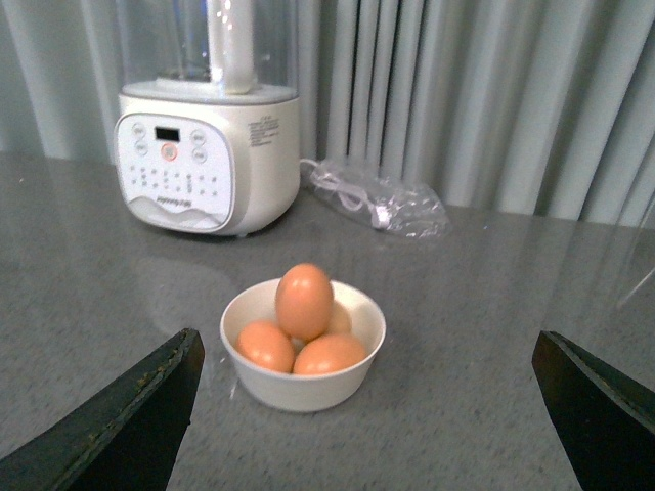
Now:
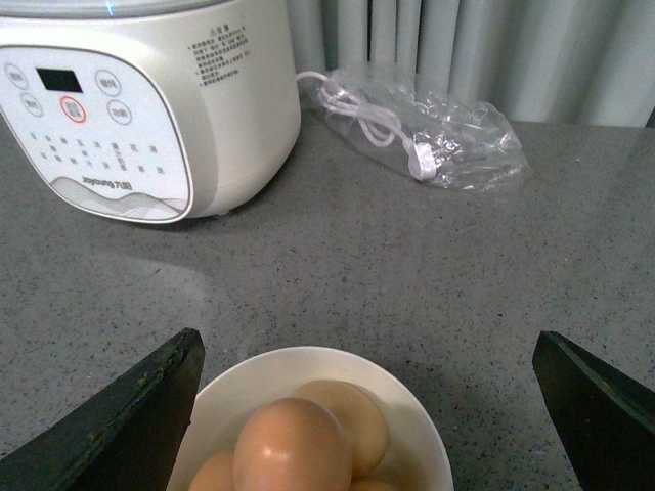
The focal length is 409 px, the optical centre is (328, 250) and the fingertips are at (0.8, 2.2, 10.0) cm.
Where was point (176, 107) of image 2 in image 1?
[235, 155]
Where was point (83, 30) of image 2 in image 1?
[192, 108]
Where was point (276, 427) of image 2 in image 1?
[301, 271]
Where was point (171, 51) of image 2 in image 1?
[238, 125]
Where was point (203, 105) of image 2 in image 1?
[249, 158]
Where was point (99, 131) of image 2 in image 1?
[181, 166]
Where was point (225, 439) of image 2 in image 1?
[254, 320]
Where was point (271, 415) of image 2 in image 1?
[298, 269]
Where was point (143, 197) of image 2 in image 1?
[197, 212]
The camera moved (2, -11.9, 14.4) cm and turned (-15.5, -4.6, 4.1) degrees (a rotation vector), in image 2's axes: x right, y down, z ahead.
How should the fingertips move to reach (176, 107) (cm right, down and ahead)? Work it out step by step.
Match in image 1: (235, 155)
Lens distortion: small
With the camera's turn undone = (235, 155) rotated by (15.5, 4.6, -4.1) degrees = (250, 37)
Shift in x = 250 - 176 = 74 px
Pixels from centre = 250 - 328 = -78 px
Depth = (focal length * move right - pixels from centre * move ahead) / shift = (409 * 2 - (-78) * 14.4) / 74 = (818 - (-1123.2)) / 74 = 1941.2 / 74 = 26.2 cm
Right of the camera = (x - centre x) * depth / focal length = (176 - 328) * 26.2 / 409 = -9.7 cm
Down from the camera = (y - centre y) * depth / focal length = (107 - 250) * 26.2 / 409 = -9.2 cm
From the fingertips = (right, down, depth) - fingertips = (-9.7, -9.2, 26.2) - (0.8, 2.2, 10.0) = (-10.5, -11.4, 16.2) cm
Between the fingers? no
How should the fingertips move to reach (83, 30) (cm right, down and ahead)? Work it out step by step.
Match in image 1: (192, 108)
Lens distortion: small
With the camera's turn undone = (192, 108) rotated by (15.5, 4.6, -4.1) degrees = (196, -16)
Shift in x = 196 - 83 = 113 px
Pixels from centre = 196 - 328 = -132 px
Depth = (focal length * move right - pixels from centre * move ahead) / shift = (409 * 2 - (-132) * 14.4) / 113 = (818 - (-1900.8)) / 113 = 2718.8 / 113 = 24.1 cm
Right of the camera: about -14.7 cm
Down from the camera: about -13.2 cm
From the fingertips = (right, down, depth) - fingertips = (-14.7, -13.2, 24.1) - (0.8, 2.2, 10.0) = (-15.5, -15.4, 14.1) cm
Between the fingers? no
